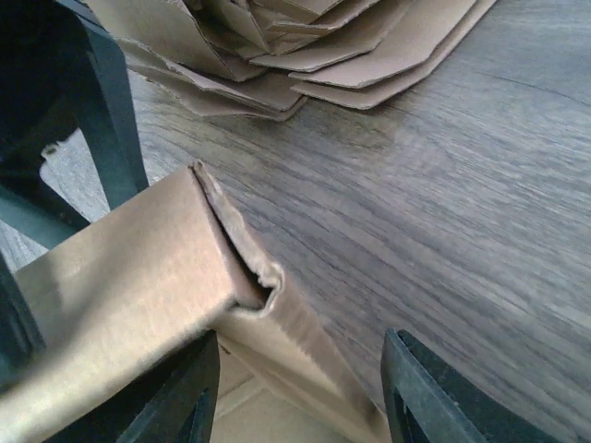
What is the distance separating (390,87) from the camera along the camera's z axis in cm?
19.7

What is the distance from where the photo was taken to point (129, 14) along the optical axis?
262 millimetres

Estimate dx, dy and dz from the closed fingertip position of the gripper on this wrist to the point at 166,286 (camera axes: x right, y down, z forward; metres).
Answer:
(-0.024, -0.023, -0.032)

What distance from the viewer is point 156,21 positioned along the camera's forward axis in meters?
0.24

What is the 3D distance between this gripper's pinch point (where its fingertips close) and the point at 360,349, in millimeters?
53

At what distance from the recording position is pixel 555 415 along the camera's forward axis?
11.0 centimetres

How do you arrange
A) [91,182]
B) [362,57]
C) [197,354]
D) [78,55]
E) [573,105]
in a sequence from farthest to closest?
[91,182], [362,57], [573,105], [78,55], [197,354]

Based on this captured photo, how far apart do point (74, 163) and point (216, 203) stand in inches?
10.48

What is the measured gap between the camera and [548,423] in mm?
110

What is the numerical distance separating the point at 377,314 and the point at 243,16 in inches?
7.71

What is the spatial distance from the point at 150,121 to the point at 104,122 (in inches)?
7.89

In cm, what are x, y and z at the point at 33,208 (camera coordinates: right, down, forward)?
(-7.8, -0.4, 10.7)

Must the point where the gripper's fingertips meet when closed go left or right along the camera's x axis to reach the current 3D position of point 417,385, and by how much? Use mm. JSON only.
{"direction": "right", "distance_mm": 22}

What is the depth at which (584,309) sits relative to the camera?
12.4 cm

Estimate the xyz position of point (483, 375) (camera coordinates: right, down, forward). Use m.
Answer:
(0.065, 0.053, 0.122)

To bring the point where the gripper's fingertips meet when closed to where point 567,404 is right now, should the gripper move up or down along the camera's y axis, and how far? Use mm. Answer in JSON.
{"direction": "down", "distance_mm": 23}

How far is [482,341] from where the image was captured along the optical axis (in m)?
0.13

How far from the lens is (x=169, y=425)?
62 mm

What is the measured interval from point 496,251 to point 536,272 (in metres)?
0.02

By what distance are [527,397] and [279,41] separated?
0.23 meters

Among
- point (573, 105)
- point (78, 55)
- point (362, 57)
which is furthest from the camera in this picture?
point (362, 57)

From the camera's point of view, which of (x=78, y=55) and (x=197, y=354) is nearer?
(x=197, y=354)

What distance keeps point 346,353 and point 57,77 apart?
0.436ft

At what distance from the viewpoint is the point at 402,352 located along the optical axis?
3.05 inches

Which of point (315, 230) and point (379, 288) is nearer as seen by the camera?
point (379, 288)

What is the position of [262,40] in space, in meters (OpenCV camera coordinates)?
(-0.020, -0.116, 0.229)

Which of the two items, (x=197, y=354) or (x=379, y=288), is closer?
(x=197, y=354)
